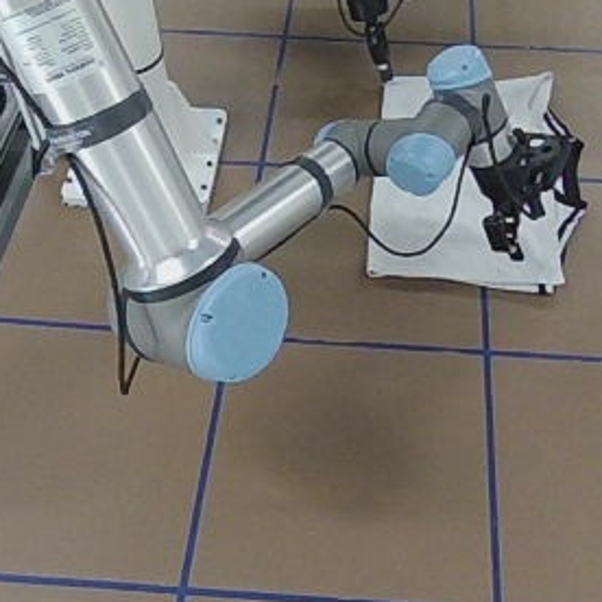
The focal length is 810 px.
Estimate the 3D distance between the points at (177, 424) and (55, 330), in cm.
27.2
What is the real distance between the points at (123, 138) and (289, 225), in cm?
34.6
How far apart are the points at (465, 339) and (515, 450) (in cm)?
20.5
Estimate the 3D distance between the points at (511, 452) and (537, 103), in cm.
75.7
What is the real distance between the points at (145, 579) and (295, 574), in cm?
19.2
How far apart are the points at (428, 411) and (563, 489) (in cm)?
21.8
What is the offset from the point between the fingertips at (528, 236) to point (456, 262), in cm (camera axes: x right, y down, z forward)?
-9.6, 2.8, 9.4
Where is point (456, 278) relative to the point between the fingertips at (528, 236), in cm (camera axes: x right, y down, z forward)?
-9.8, 5.5, 8.1
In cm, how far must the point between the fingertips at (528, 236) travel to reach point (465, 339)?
18.3
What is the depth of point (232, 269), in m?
0.746
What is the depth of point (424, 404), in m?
1.185
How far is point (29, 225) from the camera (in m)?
1.383
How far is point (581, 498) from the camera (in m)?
1.097
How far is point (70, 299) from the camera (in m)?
1.296
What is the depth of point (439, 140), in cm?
98.2
